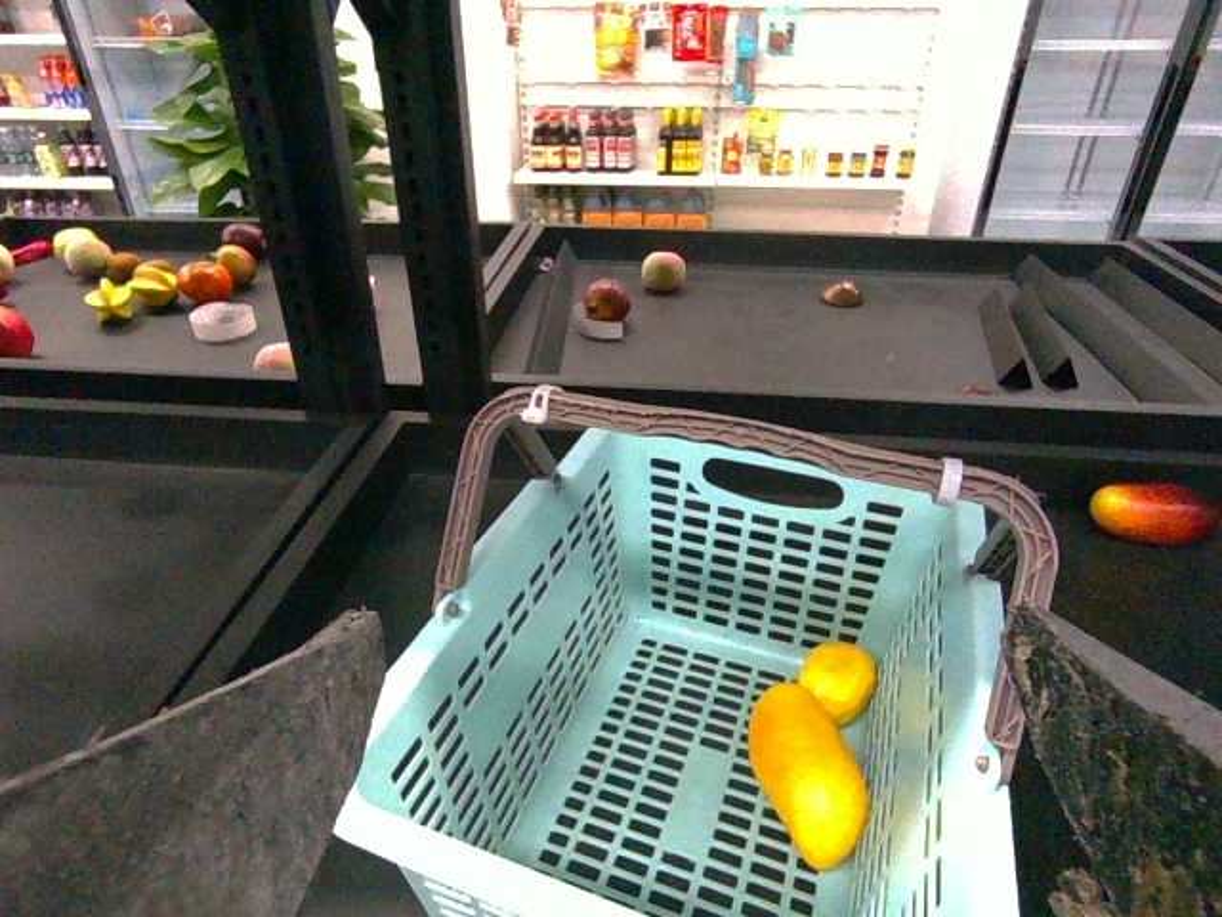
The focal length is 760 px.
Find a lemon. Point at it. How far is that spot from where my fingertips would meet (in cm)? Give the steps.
Where the fingertips would meet: pixel (687, 607), depth: about 10.2 cm
Lemon: pixel (839, 681), depth: about 56.7 cm
Ahead = object depth - fingertip depth = 56.7 - 10.2 = 46.5 cm
Right of the fingertips: about 16.0 cm
Down from the fingertips: about 14.0 cm
Straight-line distance = sqrt(ahead^2 + right^2 + down^2) = sqrt(46.5^2 + 16.0^2 + 14.0^2) = 51.1 cm
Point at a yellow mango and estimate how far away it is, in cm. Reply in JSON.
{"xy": [806, 774], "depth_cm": 49.5}
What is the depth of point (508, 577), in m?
0.47
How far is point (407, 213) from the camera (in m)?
0.79
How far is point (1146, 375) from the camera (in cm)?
109.2
